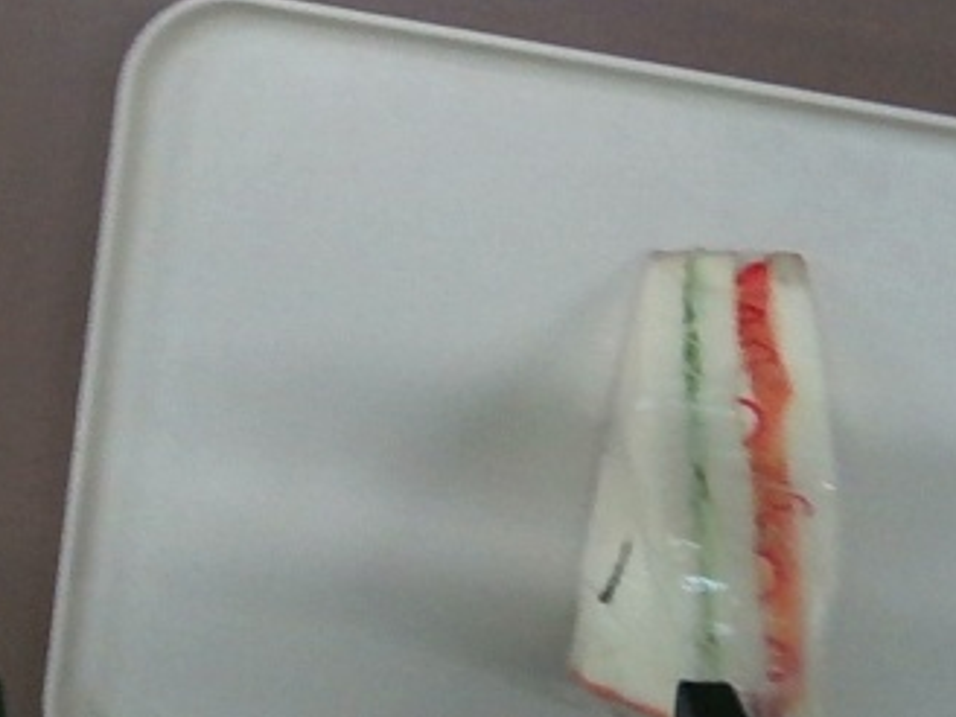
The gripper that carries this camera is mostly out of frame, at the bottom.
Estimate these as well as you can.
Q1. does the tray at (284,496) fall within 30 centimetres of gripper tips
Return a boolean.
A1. True

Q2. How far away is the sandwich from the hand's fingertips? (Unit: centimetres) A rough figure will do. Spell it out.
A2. Twenty centimetres

